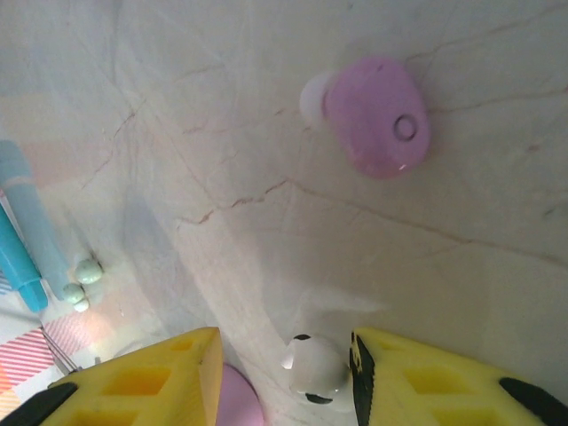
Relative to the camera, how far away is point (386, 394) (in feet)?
0.207

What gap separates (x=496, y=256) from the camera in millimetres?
63

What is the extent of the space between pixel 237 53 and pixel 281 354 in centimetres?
9.7

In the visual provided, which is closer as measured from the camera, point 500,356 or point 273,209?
point 500,356

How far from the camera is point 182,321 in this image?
0.174m

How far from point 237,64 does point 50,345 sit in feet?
2.510

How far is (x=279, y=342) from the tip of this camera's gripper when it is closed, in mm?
29

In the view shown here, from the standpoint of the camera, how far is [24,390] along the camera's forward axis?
0.667 meters

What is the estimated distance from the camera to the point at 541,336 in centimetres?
6.2

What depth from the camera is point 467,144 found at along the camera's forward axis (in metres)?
0.061

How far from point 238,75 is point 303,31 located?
0.079ft

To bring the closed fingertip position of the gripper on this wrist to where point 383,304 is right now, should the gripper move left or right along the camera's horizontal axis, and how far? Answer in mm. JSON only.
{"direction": "right", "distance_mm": 24}

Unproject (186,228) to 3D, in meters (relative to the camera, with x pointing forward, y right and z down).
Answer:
(0.139, -0.037, 0.006)

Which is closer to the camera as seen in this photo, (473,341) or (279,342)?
(473,341)

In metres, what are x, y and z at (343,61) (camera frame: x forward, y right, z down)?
(0.071, 0.013, -0.031)

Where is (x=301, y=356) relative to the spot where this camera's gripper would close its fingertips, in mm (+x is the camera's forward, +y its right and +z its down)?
(6, 5, 5)

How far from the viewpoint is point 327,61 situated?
0.074 metres

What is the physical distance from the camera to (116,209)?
7.32 inches

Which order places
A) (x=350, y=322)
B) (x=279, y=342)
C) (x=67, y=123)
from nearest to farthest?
(x=350, y=322)
(x=279, y=342)
(x=67, y=123)

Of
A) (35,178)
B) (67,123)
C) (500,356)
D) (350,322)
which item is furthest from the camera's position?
(35,178)

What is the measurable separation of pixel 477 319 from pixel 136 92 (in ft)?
0.435

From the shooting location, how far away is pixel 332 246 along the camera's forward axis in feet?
0.294

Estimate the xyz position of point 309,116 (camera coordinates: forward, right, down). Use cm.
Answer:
(8.1, 0.7, -2.3)

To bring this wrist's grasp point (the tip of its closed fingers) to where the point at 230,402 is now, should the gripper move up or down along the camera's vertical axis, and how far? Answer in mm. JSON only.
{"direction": "down", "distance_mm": 38}

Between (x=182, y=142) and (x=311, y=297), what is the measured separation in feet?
0.226

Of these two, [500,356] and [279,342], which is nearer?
[500,356]
